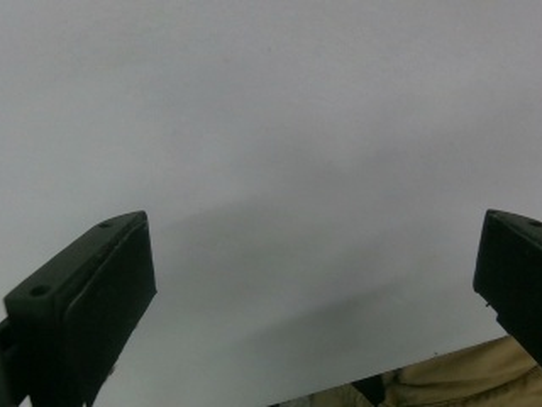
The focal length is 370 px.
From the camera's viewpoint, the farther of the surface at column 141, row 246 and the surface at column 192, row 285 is the surface at column 192, row 285.
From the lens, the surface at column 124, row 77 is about 136 millimeters away.
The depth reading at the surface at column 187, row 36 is 135 millimeters.
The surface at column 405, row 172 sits 151 millimeters from the camera.
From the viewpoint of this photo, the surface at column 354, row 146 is 147 millimeters away.
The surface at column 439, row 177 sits 152 millimeters from the camera.
